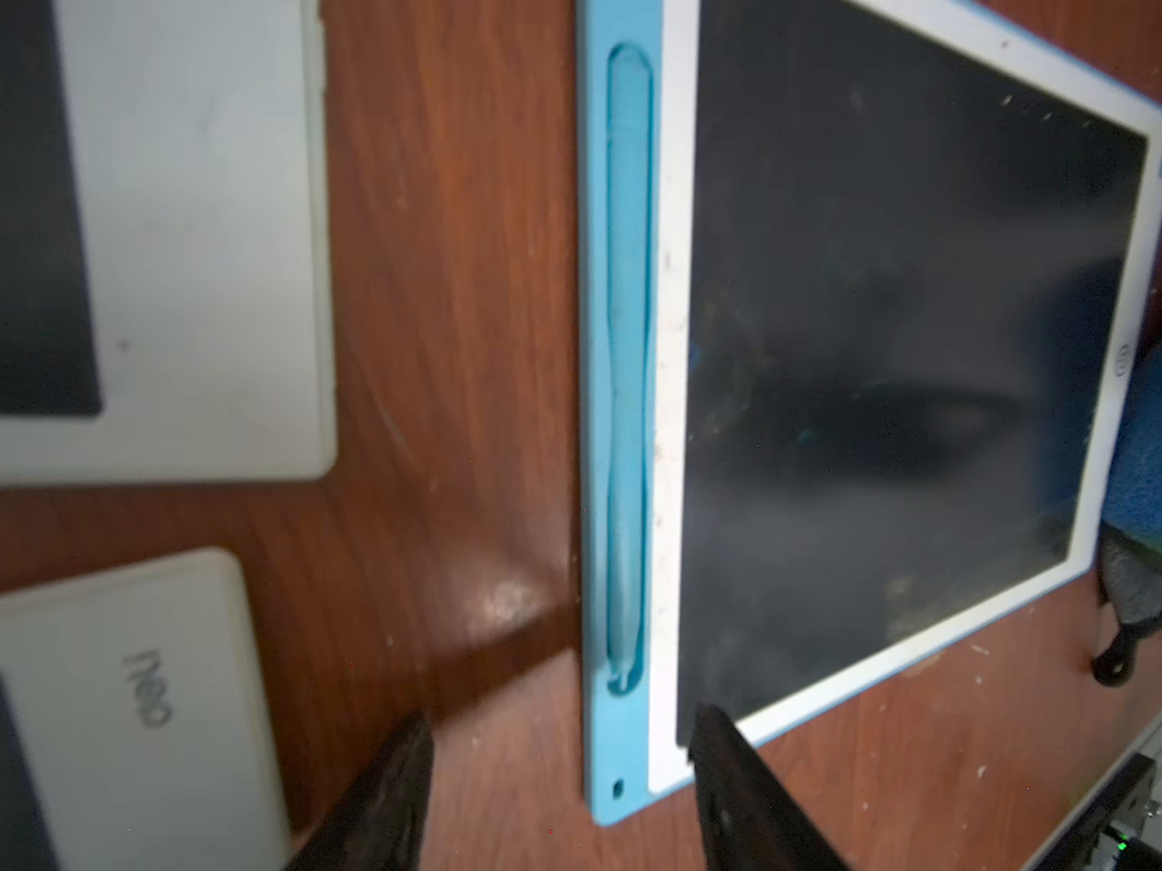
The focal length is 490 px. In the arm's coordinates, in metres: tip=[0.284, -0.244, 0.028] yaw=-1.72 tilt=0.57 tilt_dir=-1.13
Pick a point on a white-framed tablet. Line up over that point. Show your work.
White-framed tablet: at (106, 319)
Spot straight below the gripper: (540, 689)
Offset right in the picture ≈ -0.063 m
Offset up in the picture ≈ 0.070 m
Picture right, in the arm's axes = (cos(yaw), sin(yaw)) = (cos(-1.72), sin(-1.72)) = (-0.149, -0.989)
Picture up, in the arm's axes = (-sin(yaw), cos(yaw)) = (0.989, -0.149)
Move = offset right × picture right + offset up × picture up = -0.063 × (-0.149, -0.989) + 0.070 × (0.989, -0.149) = (0.079, 0.052) m
New position = tip + move = (0.284, -0.244) + (0.079, 0.052) = (0.363, -0.192) m
Length of the move = √(0.079² + 0.052²) = 0.095 m
Lined up already (within 0.02 m)? 0.095 ≥ 0.02, so no
